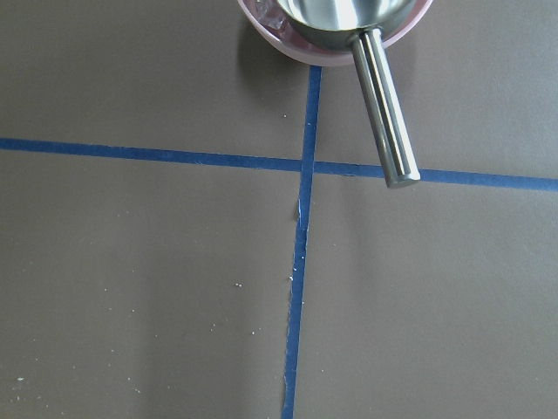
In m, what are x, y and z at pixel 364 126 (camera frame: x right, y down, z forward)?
(0.071, -0.069, 0.341)

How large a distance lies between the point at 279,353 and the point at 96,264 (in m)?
0.174

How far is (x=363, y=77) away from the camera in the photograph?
242mm

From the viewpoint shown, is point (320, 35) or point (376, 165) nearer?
point (320, 35)

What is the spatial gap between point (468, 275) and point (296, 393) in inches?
6.85

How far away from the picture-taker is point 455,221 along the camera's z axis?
1.103 ft

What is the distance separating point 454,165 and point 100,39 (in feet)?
1.060

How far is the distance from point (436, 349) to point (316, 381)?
4.03 inches

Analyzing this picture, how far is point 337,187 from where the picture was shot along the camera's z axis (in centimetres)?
34.1

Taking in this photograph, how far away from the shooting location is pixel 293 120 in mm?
344

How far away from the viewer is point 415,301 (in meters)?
0.336

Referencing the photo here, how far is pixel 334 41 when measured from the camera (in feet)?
0.825

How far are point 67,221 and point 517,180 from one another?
383 mm

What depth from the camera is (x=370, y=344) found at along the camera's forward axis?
33.6 cm

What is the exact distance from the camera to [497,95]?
1.108ft

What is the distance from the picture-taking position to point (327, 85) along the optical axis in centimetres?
34.4

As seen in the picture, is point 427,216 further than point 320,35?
Yes

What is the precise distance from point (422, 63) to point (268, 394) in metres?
0.307

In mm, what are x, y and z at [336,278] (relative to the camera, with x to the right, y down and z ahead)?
(48, 59, 339)

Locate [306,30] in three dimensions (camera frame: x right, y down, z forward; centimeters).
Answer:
(1.7, -11.2, 25.3)
